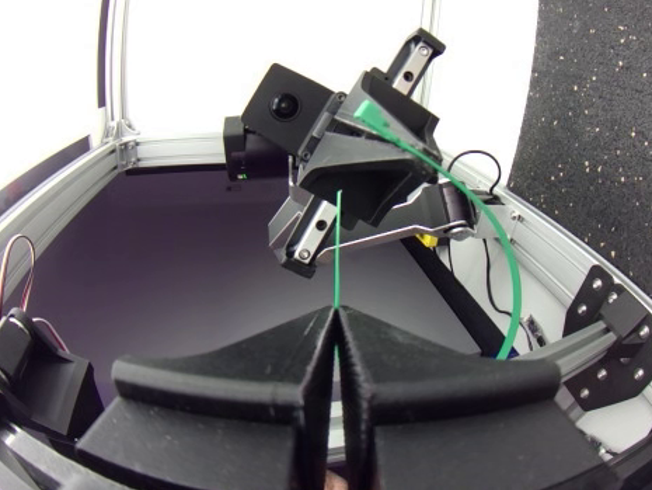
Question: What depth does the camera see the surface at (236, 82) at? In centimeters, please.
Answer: 64.9

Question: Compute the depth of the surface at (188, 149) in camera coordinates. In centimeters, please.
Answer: 66.8

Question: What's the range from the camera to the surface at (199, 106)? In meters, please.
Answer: 0.659

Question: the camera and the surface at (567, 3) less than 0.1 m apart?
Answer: no

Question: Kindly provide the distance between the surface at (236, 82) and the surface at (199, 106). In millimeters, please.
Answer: 103

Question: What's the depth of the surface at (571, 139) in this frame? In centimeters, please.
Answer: 32.0

